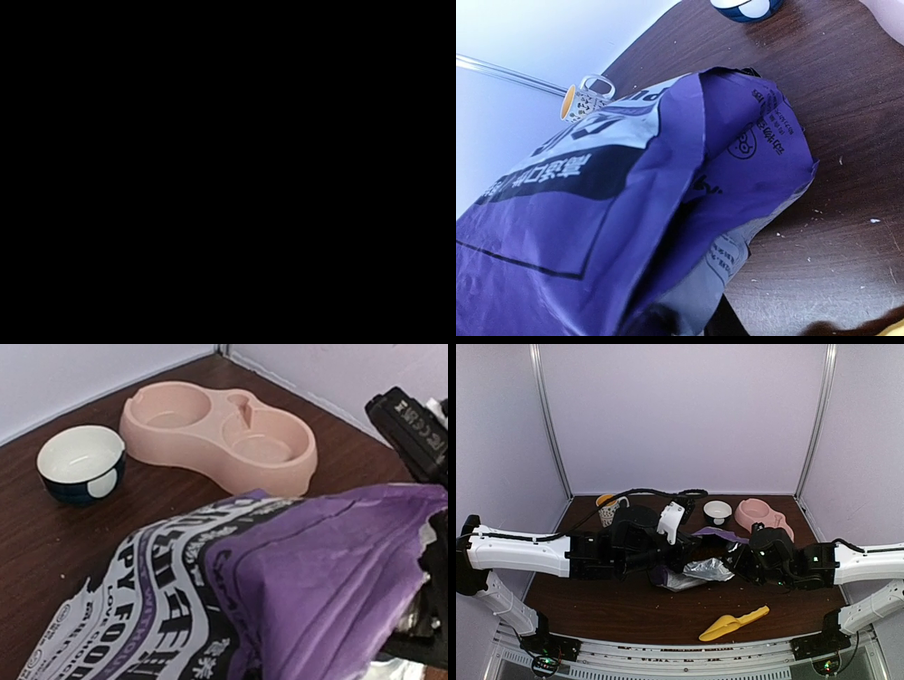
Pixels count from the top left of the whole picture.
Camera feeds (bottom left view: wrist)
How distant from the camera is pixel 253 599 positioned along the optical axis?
9.1 cm

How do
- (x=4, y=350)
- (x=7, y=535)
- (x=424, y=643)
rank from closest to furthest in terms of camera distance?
(x=424, y=643) → (x=7, y=535) → (x=4, y=350)

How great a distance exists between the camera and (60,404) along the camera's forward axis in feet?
2.020

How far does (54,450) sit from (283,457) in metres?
0.319

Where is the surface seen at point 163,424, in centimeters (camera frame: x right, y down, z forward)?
(-9.6, -13.6, 57.7)

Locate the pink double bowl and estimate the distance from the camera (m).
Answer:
(216, 449), 0.484 m

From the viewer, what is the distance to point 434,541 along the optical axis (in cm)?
13.8

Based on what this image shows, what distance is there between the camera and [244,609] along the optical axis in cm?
9.5

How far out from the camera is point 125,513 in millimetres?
464

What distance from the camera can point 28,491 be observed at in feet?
1.569

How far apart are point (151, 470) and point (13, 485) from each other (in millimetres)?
205

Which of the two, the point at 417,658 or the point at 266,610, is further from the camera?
the point at 417,658

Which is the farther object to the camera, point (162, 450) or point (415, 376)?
point (415, 376)

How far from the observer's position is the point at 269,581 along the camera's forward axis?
85mm

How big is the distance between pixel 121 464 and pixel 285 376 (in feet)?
1.528

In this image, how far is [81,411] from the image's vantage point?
2.002 feet

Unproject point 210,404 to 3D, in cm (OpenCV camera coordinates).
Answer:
(-2.2, -16.1, 54.6)

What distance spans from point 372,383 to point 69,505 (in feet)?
1.783
